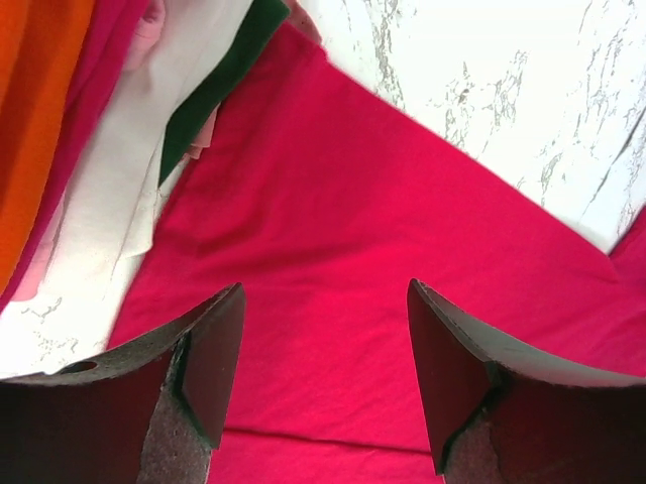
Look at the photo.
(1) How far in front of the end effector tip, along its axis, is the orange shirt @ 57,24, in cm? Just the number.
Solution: 1.0
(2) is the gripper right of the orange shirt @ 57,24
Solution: yes
